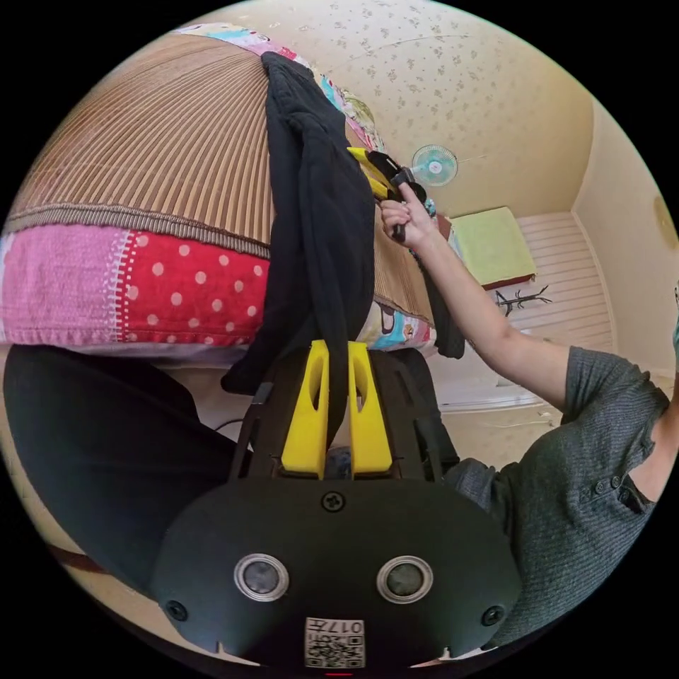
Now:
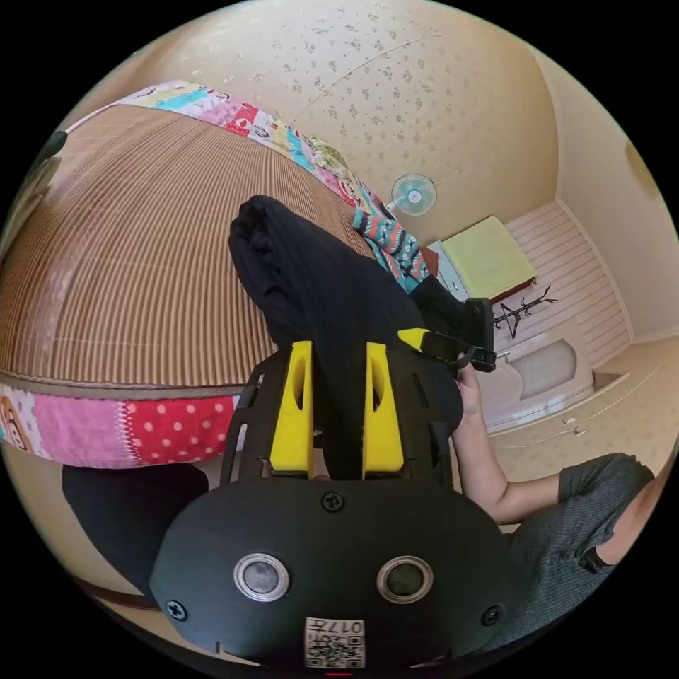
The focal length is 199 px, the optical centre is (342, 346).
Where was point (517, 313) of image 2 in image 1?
[510, 304]
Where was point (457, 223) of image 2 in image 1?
[469, 204]
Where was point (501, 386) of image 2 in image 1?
[481, 370]
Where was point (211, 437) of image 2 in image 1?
[240, 307]
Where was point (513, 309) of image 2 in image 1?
[507, 299]
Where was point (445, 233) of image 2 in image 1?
[456, 211]
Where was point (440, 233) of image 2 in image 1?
[452, 209]
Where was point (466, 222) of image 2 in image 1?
[478, 206]
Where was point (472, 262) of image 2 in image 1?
[476, 245]
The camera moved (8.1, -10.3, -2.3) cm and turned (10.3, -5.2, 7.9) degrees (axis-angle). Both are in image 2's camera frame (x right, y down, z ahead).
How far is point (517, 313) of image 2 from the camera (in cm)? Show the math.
In image 1: (510, 304)
Lens distortion: too large to triangulate
Depth ≈ 213.3 cm
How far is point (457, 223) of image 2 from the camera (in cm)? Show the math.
In image 1: (469, 204)
Lens distortion: too large to triangulate
Depth ≈ 227.0 cm
